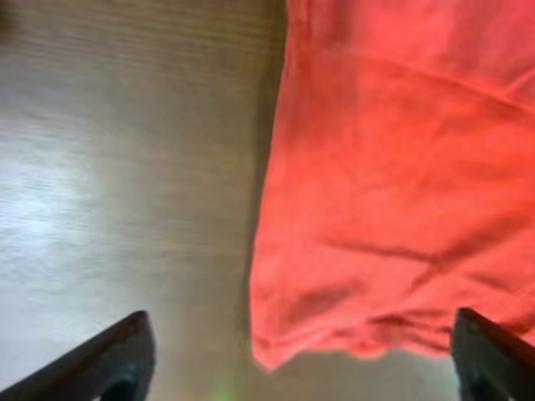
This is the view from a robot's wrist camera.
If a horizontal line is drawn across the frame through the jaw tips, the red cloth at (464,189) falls above it.
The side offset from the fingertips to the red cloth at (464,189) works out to 6 centimetres right.
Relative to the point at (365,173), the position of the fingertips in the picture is lower.
